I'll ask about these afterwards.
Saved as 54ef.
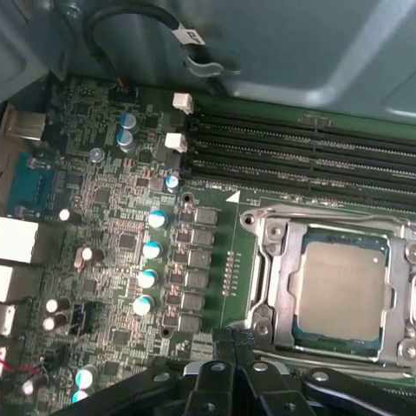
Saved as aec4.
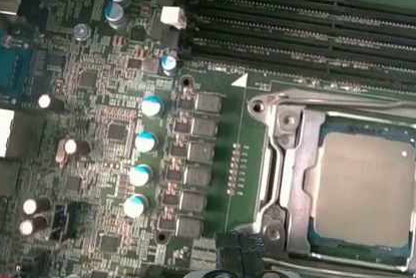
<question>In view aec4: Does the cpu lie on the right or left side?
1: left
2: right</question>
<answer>2</answer>
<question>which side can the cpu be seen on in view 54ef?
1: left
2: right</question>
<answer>2</answer>
